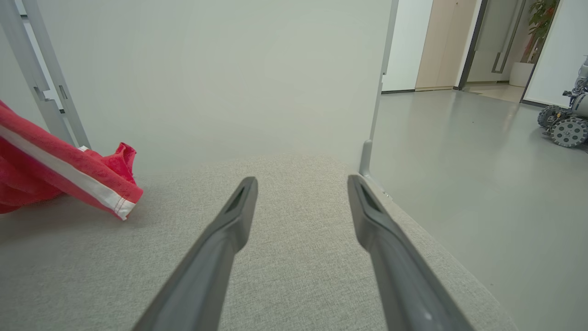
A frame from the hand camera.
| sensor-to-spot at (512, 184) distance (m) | 1.32 |
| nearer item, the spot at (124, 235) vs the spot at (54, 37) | spot at (124, 235) |
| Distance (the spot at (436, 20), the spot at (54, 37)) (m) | 4.30 |
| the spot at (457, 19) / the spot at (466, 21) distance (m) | 0.19 |
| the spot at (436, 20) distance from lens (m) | 3.30 |
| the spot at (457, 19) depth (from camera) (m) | 3.37 |
